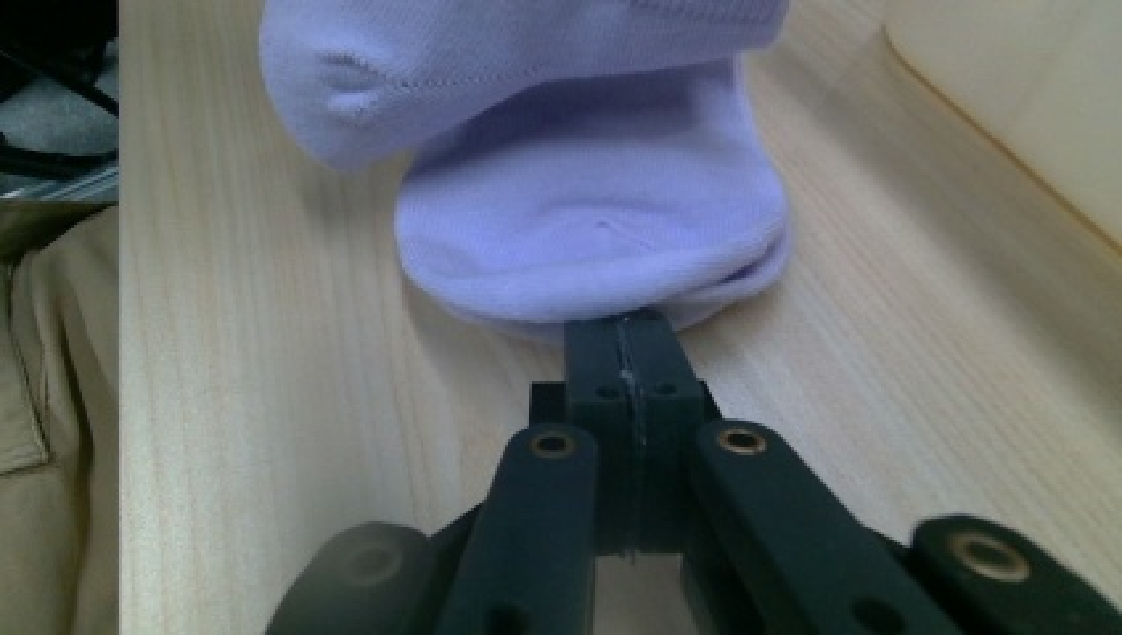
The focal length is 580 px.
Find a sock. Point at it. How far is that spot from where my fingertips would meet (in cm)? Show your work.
Where the fingertips would meet: at (605, 350), depth ≈ 11.2 cm
Sock: at (594, 205), depth ≈ 10.3 cm
Forward = object depth - fingertip depth = 10.3 - 11.2 = -0.9 cm
Right of the fingertips ≈ -0.3 cm
Down from the fingertips ≈ -2.7 cm
Straight-line distance = √(forward² + right² + down²) = √((-0.9)² + (-0.3)² + (-2.7)²) = 2.9 cm
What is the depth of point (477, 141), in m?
0.112
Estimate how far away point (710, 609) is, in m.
0.062
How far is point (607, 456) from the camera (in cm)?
6.7
